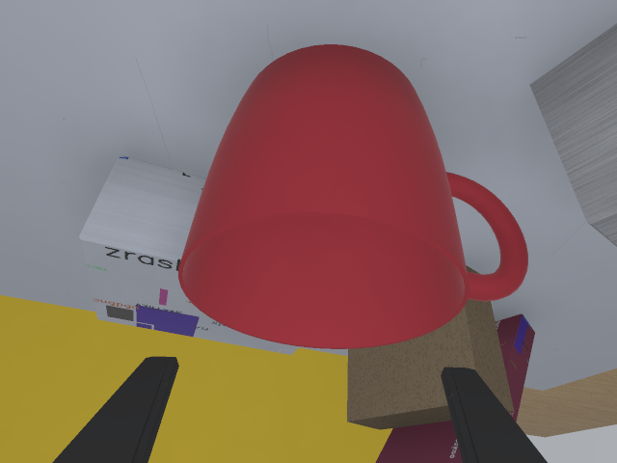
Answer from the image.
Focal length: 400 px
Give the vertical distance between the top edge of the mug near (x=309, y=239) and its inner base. Roughly 0.08 meters.
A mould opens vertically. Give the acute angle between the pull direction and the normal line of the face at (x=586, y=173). Roughly 90°.
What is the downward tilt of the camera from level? Roughly 36°.
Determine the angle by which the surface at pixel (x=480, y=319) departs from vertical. Roughly 0°.
